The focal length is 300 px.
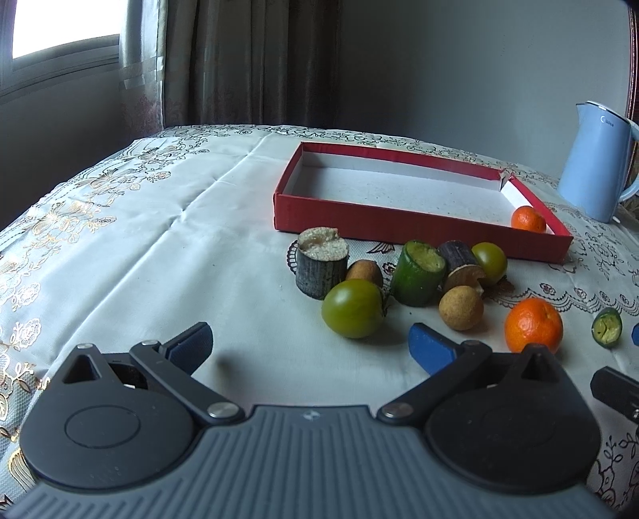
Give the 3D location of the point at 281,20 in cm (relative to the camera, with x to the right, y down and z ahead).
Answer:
(-9.6, -75.1, 74.3)

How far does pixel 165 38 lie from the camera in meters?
0.51

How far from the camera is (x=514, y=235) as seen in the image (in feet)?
0.74

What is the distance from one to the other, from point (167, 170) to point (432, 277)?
0.36 m

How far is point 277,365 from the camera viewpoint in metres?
0.15

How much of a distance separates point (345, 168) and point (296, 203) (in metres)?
0.18

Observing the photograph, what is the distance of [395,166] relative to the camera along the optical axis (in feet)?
1.27

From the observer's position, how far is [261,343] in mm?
159

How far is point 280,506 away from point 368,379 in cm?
11.6

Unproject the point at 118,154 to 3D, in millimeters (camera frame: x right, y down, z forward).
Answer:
(-366, -186, 458)

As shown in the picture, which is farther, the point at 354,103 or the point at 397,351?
the point at 354,103

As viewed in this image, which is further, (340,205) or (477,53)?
(477,53)

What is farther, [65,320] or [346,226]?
[346,226]

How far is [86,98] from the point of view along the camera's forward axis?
544 mm

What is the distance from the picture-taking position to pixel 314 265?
0.602ft

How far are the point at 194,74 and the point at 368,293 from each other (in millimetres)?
750

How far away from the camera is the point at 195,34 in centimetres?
56.7
